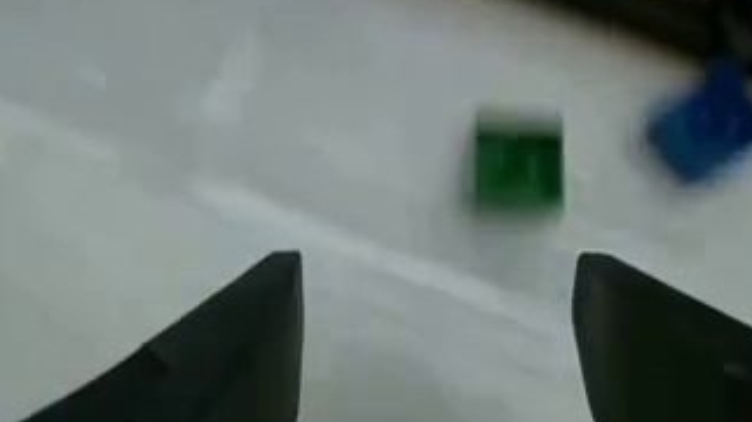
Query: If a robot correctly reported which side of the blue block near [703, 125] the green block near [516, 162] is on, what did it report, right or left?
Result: left
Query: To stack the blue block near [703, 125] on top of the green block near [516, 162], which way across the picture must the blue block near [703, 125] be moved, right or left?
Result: left
